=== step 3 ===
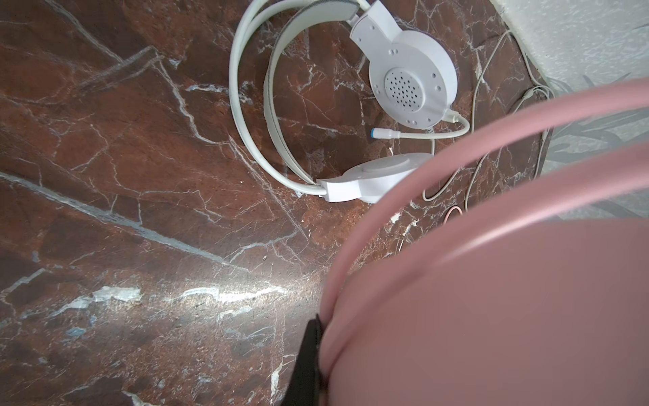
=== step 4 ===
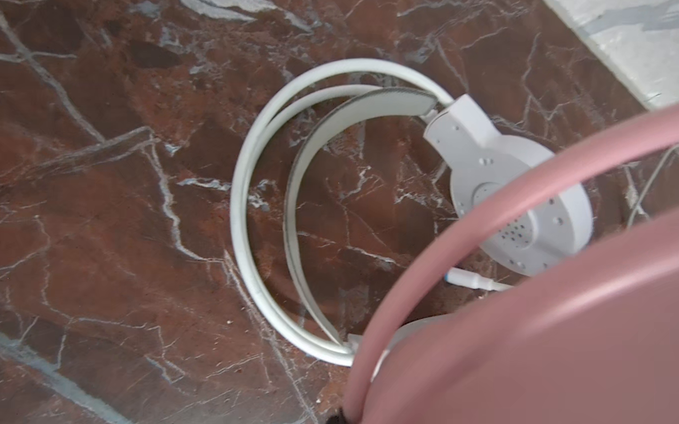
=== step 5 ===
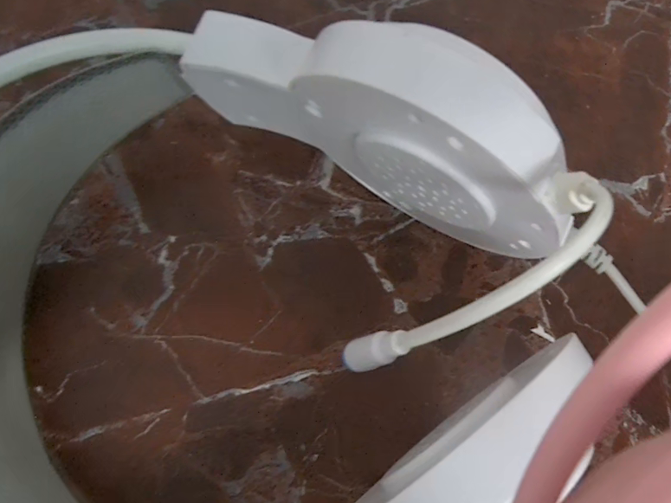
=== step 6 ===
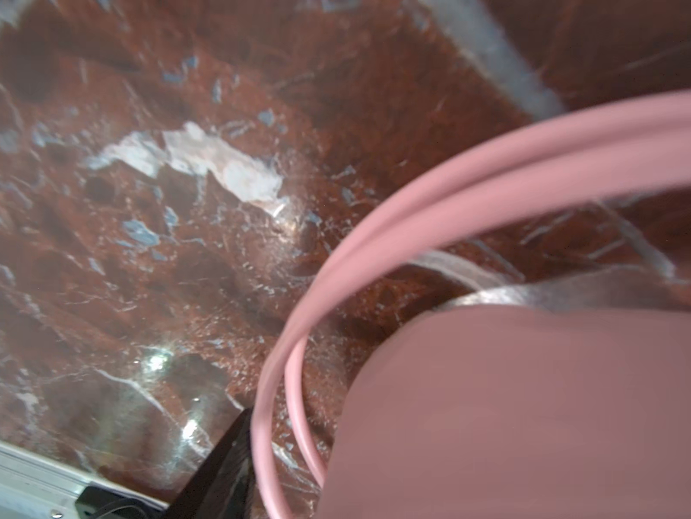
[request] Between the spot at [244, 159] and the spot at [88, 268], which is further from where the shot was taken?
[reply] the spot at [88, 268]
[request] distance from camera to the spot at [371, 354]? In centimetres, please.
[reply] 9.5 cm
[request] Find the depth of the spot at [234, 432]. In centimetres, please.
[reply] 7.8 cm
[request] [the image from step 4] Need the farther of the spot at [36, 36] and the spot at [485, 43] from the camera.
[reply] the spot at [485, 43]
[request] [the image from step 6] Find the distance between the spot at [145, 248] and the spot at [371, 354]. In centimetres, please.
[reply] 7.8 cm
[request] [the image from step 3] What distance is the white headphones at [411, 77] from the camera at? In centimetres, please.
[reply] 23.2 cm
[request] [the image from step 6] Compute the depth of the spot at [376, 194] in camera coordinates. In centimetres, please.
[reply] 7.1 cm
